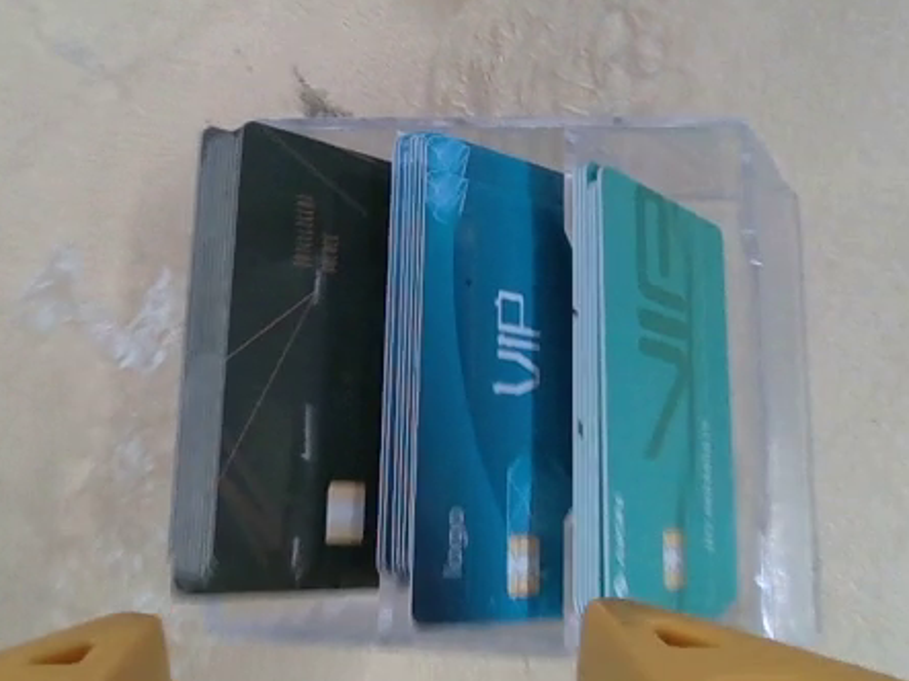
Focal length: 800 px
The horizontal direction the card stand near 706,165 must move in the image to reach the black credit card is left.
Toward the black credit card, the card stand near 706,165 must move in the image in this vertical direction: down.
